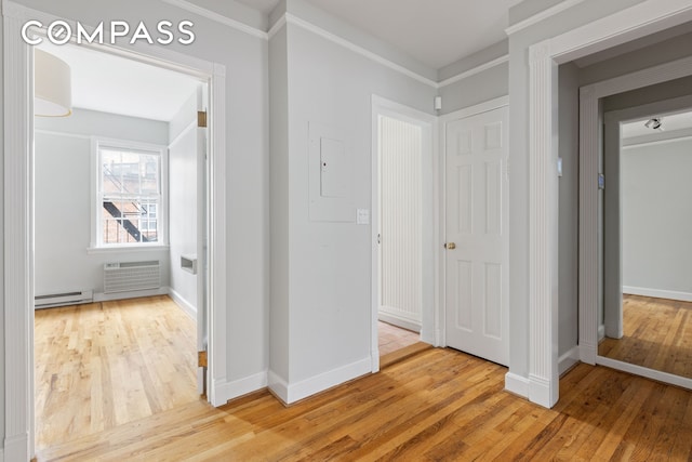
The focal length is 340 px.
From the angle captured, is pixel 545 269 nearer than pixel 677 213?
Yes

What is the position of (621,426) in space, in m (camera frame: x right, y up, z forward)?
(1.66, -1.18, 2.05)

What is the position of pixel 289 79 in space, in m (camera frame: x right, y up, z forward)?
(-0.39, 1.04, 2.33)

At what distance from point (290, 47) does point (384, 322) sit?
3.19 m

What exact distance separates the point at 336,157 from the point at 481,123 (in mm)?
1431

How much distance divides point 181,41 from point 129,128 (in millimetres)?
4301

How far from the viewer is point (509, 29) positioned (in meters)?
2.46

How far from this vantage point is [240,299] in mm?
2424

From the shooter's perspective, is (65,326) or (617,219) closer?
(617,219)

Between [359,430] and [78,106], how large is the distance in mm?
5996

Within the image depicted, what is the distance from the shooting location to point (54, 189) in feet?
16.6

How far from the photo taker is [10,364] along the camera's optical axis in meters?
1.69

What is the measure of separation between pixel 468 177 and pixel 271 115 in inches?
73.0

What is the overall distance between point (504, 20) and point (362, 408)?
306 centimetres

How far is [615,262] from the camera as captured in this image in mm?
3193

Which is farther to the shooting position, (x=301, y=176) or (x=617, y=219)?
(x=617, y=219)

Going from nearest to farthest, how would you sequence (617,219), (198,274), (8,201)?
(8,201) < (198,274) < (617,219)

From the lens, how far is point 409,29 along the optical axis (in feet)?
9.04

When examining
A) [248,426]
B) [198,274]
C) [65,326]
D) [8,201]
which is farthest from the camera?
[65,326]

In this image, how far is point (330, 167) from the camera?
257cm

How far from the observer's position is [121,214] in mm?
5641

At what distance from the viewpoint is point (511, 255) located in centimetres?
248

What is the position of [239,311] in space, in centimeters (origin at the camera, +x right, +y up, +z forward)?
(-76, -57, 242)
